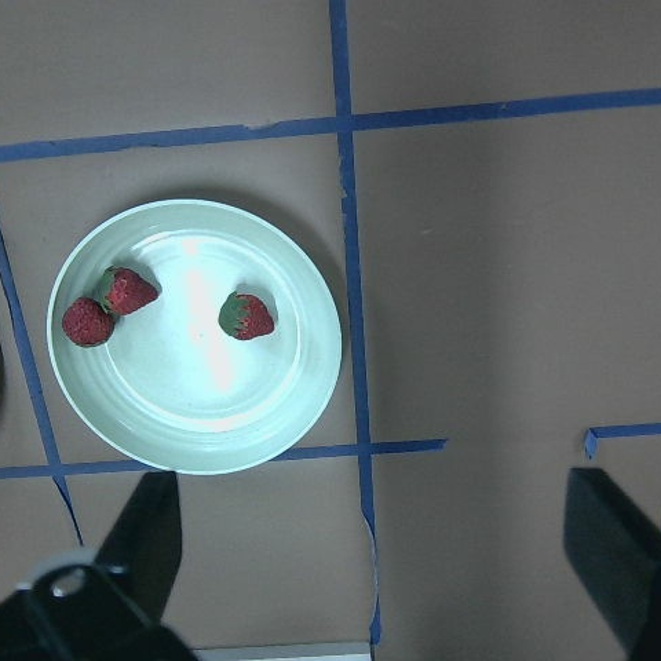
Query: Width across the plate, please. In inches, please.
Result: 7.7 inches
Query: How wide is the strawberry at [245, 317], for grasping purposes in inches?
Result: 1.3 inches
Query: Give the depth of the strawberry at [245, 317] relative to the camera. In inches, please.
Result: 16.4 inches
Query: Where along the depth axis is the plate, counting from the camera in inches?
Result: 18.3 inches
